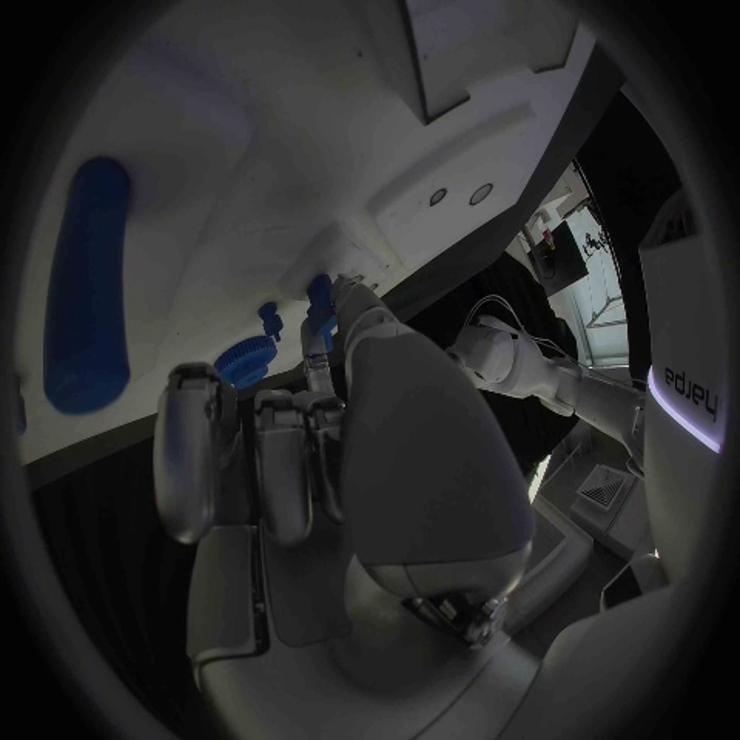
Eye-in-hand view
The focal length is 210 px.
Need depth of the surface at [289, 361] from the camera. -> 0.300 m.
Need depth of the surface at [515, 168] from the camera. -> 0.110 m.
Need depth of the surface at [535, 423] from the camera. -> 1.107 m.
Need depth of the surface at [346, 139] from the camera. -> 0.060 m.
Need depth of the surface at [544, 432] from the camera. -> 1.103 m.
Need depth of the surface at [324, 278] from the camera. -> 0.127 m.
